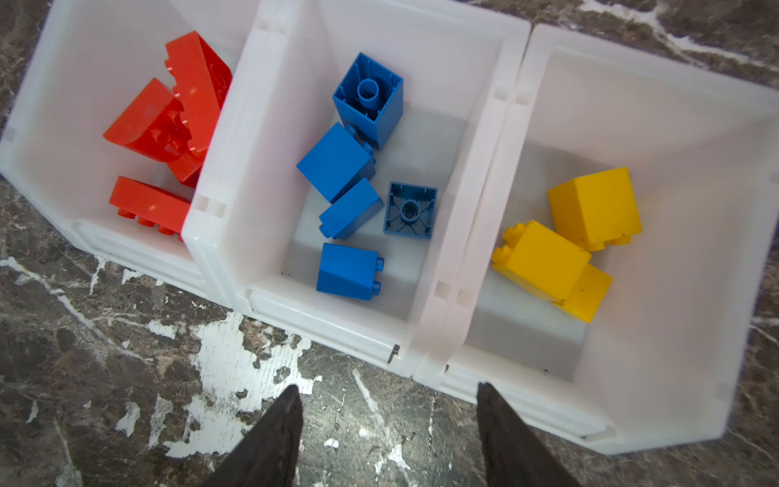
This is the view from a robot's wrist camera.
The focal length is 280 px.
Question: In standard image pixel coordinates, would the check x(the blue brick at pixel x=369, y=112) < x(the yellow lego at pixel x=593, y=203) pass?
Answer: yes

Question: From the camera's view, is it untrue that the yellow lego at pixel x=593, y=203 is not to the right of the blue brick at pixel x=369, y=112?
Answer: yes

Question: If y coordinates were measured upward from the bottom edge of the photo, which of the blue brick at pixel x=369, y=112 or the yellow lego at pixel x=593, y=203 would have the smaller y?
Answer: the yellow lego

